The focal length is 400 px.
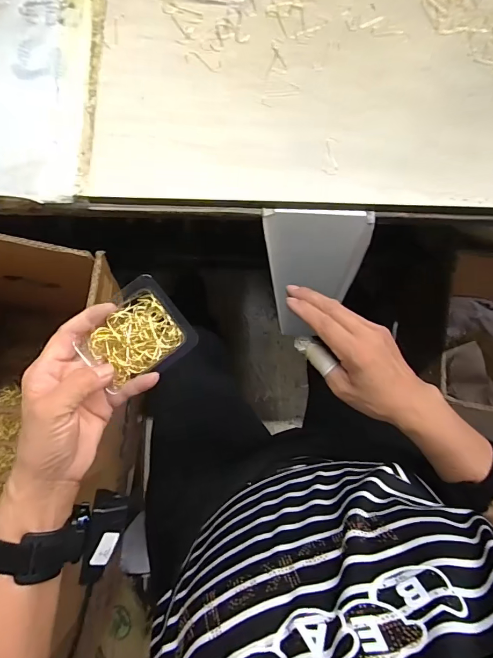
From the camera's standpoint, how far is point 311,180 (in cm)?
43.2

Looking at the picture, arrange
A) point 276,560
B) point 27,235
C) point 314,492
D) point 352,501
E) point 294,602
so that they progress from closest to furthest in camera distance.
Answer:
1. point 294,602
2. point 276,560
3. point 352,501
4. point 314,492
5. point 27,235

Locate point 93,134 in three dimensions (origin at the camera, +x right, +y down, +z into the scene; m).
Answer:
(-0.163, -0.207, 0.427)

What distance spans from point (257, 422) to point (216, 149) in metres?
0.415

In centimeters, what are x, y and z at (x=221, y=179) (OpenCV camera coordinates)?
(-2.7, -16.0, 43.0)

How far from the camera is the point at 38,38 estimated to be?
44.0 cm

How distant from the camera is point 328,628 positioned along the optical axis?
0.242 m

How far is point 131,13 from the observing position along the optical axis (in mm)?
451

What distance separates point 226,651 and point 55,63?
557mm

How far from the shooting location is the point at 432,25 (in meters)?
0.455

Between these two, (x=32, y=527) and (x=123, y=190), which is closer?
(x=32, y=527)

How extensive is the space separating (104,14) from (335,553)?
584 mm

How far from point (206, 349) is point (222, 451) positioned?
0.165 meters

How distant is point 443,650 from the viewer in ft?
0.699

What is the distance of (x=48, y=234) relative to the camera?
105.8 centimetres

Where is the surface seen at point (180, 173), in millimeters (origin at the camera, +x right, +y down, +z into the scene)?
(-71, -167, 432)

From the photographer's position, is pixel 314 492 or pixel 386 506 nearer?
pixel 386 506

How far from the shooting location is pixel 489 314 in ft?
3.915

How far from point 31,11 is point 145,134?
19.5 centimetres

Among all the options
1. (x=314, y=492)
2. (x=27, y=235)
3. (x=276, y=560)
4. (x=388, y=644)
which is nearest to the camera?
(x=388, y=644)

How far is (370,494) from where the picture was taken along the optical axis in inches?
13.28

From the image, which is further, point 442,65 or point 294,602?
point 442,65

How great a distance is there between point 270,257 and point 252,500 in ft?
0.835
